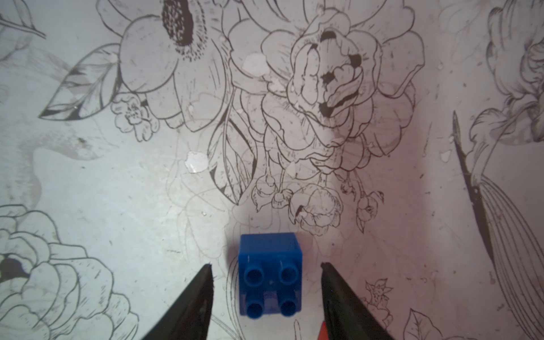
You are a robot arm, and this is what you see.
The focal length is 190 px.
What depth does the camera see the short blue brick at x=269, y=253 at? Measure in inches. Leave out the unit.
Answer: 3.6
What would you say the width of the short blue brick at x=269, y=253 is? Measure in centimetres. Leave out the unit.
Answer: 3.0
